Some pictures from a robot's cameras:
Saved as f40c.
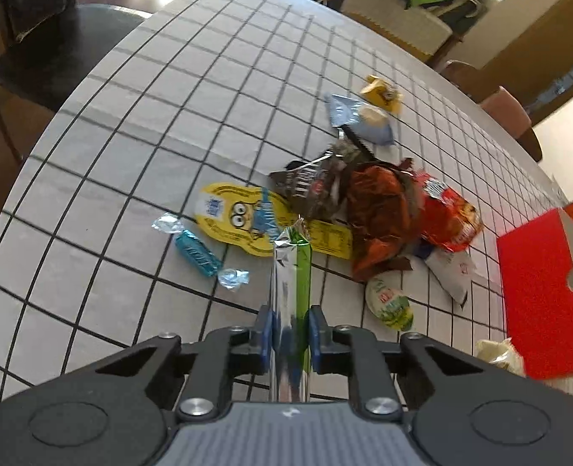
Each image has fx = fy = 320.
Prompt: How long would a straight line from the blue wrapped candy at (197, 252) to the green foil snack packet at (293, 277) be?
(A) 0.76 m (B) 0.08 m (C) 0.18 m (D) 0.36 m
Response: (B)

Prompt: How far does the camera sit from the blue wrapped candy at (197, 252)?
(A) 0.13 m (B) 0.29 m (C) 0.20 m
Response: (C)

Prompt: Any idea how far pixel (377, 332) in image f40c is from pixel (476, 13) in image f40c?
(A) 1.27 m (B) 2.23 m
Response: (B)

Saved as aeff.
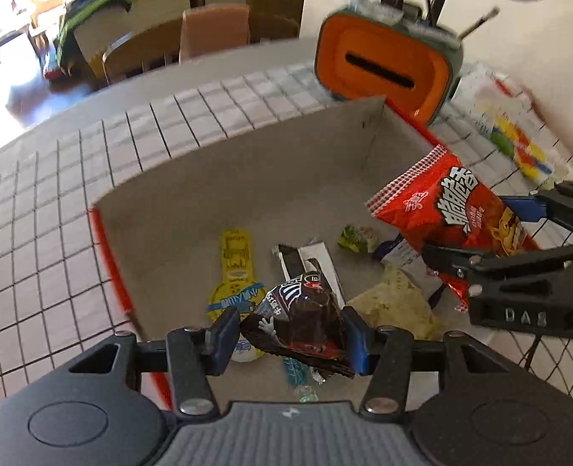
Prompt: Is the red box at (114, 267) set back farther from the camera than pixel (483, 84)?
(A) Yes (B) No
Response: (B)

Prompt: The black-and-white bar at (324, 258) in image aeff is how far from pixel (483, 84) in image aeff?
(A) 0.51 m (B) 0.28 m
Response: (A)

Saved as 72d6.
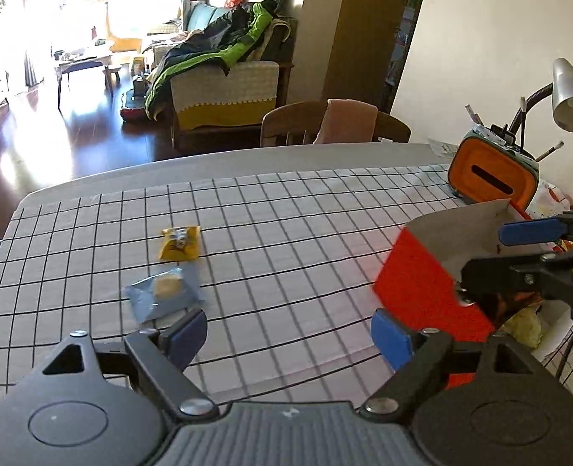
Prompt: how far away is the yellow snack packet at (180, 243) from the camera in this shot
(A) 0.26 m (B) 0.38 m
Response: (B)

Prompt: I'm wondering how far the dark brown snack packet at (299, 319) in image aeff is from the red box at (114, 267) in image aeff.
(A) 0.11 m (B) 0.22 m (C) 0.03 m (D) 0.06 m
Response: (A)

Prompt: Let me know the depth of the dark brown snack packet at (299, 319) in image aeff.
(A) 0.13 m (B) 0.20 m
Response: (A)

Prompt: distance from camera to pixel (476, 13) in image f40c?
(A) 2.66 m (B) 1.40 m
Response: (B)

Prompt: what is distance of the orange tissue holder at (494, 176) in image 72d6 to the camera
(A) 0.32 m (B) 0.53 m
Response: (B)

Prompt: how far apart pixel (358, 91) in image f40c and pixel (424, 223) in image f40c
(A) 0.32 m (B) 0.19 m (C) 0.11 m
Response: (B)

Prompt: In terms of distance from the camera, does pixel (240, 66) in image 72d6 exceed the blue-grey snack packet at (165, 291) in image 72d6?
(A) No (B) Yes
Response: (B)

